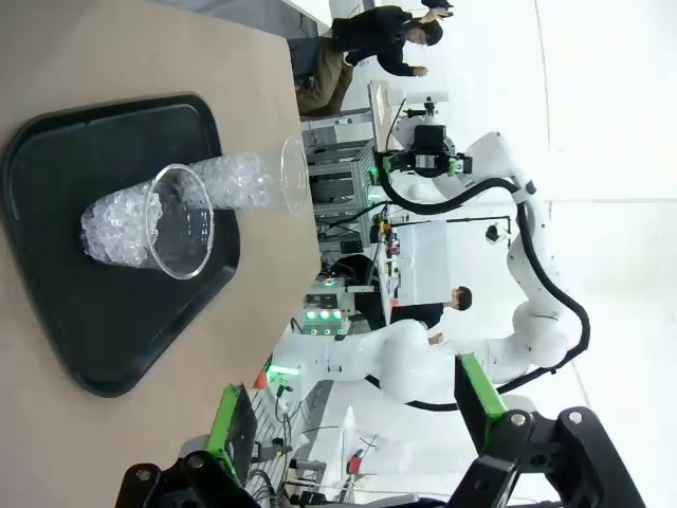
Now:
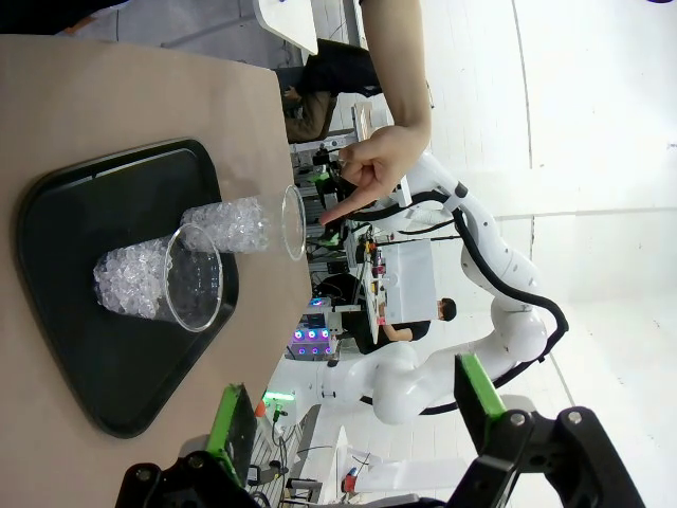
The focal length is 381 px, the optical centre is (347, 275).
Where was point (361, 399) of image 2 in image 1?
[367, 378]
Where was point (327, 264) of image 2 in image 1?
[341, 243]
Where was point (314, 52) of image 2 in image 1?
[329, 25]
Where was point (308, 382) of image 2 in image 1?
[314, 357]
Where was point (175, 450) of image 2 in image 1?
[164, 415]
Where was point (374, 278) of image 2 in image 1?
[388, 259]
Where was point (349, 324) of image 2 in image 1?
[362, 305]
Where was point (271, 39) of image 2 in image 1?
[288, 14]
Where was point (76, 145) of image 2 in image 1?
[70, 92]
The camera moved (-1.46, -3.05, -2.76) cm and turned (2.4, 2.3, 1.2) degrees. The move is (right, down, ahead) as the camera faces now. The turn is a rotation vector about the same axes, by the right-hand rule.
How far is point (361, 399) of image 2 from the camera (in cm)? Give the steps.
In image 1: (367, 378)
Lens distortion: small
Corrected for the turn = (367, 378) rotated by (-2.4, -2.3, -1.2) degrees = (354, 395)
Shift in x = 354 − 361 = -7 px, too small to triangulate
Depth by eye ≈ 94.7 cm
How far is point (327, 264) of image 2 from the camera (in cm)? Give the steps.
In image 1: (341, 243)
Lens distortion: small
Corrected for the turn = (341, 243) rotated by (-2.4, -2.3, -1.2) degrees = (325, 259)
Shift in y = 259 − 264 = -5 px, too small to triangulate
Depth by eye ≈ 292.4 cm
